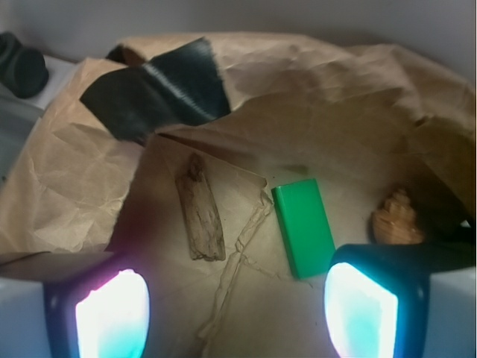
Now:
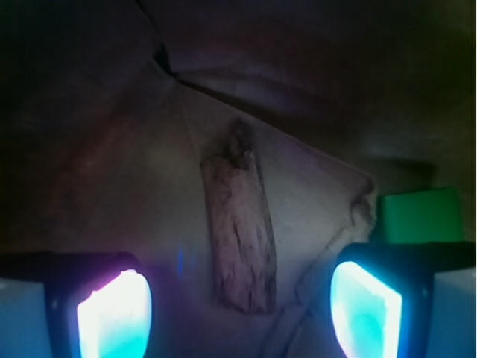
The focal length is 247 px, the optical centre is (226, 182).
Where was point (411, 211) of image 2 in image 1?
[290, 193]
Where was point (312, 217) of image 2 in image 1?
[241, 203]
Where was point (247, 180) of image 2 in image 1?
[201, 187]
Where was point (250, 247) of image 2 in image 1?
[206, 221]
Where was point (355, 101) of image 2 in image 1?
[255, 138]
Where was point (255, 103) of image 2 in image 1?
[202, 143]
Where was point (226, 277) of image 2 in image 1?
[195, 238]
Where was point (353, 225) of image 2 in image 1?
[263, 205]
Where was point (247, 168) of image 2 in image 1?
[200, 181]
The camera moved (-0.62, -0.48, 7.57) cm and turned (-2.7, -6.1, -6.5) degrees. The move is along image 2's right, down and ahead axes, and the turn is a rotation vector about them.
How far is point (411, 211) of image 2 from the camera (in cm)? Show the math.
Same point in image 1: (290, 193)
Lens distortion: too large to triangulate
Depth ≈ 8.4 cm
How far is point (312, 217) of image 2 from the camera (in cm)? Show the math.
Same point in image 1: (241, 203)
Lens distortion: small
Corrected for the turn = (241, 203) rotated by (2.7, 6.1, 6.5) degrees = (266, 195)
Shift in x = 266 - 312 = -46 px
Pixels from centre = 266 - 226 = 40 px
Depth = (focal length × move right - pixels from centre × move ahead) / shift = (247 × (-0.62) - 40 × 7.57) / (-46) = (-153.14 - 302.8) / (-46) = -455.94 / (-46) = 9.9 cm
